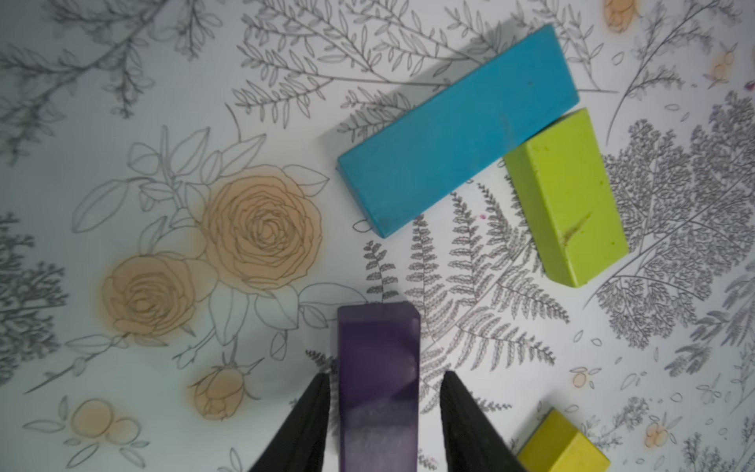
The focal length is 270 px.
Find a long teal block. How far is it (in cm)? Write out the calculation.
Position in the image: (449, 138)
Endpoints: (357, 200), (567, 65)
Size in pixels = √((567 − 357)² + (200 − 65)²) = 250 px
Real size ≈ 8.9 cm
Depth = focal length × real size ÷ size in pixels = 270 × 8.9 ÷ 250 = 9.6 cm
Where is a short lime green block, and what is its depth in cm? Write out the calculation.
Position in the image: (557, 171)
Endpoints: (543, 130), (597, 274)
Size in pixels = √((597 − 543)² + (274 − 130)²) = 154 px
Real size ≈ 5.9 cm
Depth = focal length × real size ÷ size in pixels = 270 × 5.9 ÷ 154 = 10.3 cm
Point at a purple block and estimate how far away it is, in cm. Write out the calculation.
Position in the image: (378, 328)
Endpoints: (339, 386), (418, 386)
Size in pixels = 418 − 339 = 79 px
Real size ≈ 2.7 cm
Depth = focal length × real size ÷ size in pixels = 270 × 2.7 ÷ 79 = 9.2 cm
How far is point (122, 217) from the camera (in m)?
0.08
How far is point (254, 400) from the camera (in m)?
0.10
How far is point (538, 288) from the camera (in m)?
0.12
